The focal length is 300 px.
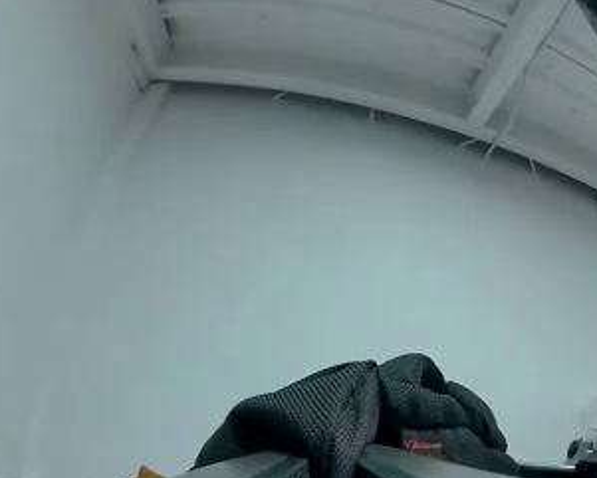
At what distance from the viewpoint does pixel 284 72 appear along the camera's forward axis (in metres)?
1.514

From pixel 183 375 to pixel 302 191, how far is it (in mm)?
958

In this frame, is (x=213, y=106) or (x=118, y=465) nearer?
(x=118, y=465)

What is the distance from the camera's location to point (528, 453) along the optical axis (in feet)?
2.901

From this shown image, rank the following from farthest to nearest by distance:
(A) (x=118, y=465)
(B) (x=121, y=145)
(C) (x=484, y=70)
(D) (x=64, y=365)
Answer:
(B) (x=121, y=145) → (C) (x=484, y=70) → (D) (x=64, y=365) → (A) (x=118, y=465)

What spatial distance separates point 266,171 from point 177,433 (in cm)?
121.6

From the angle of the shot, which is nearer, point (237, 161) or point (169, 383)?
point (169, 383)

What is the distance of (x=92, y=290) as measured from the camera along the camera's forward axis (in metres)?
1.209

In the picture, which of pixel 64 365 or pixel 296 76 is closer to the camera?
pixel 64 365

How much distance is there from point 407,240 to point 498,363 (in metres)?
0.705

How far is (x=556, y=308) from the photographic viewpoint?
1168 mm

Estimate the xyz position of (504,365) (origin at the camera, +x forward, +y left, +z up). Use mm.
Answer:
(1066, -921, -541)

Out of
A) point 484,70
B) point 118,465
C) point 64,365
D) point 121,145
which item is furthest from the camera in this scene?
point 121,145

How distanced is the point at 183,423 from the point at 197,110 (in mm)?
1573

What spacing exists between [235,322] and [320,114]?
46.41 inches

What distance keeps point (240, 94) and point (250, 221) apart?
838mm

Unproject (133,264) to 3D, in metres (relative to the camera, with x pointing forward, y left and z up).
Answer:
(1.268, 0.733, -0.095)

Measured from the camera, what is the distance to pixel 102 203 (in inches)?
54.11

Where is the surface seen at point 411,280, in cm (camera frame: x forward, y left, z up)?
(123.9, -49.3, -17.3)

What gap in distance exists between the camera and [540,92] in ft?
4.118

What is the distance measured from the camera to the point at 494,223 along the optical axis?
4.466 ft

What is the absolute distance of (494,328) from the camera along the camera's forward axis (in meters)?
1.140

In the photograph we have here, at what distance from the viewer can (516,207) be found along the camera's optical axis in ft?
4.609
